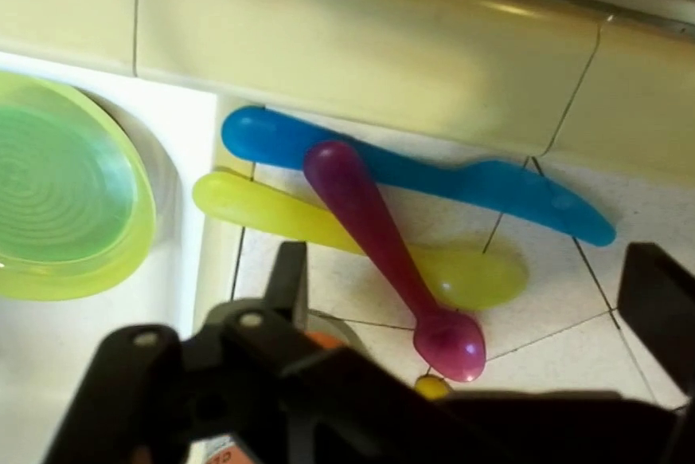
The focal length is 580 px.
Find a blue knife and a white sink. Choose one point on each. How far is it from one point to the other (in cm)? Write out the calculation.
Blue knife: pixel (427, 182), depth ≈ 23.9 cm
White sink: pixel (38, 360), depth ≈ 54.7 cm
Offset in the image plane ≈ 36.0 cm
Depth offset = 54.7 - 23.9 = 30.8 cm
Straight-line distance = √(offset in the image plane² + depth offset²) = √(36.0² + 30.8²) = 47.4 cm
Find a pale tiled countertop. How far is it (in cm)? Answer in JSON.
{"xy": [684, 218], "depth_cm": 26.0}
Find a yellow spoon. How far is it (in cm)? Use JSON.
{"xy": [276, 212], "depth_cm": 24.5}
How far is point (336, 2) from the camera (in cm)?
19.3
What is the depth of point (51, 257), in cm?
41.3
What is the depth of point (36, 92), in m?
0.345
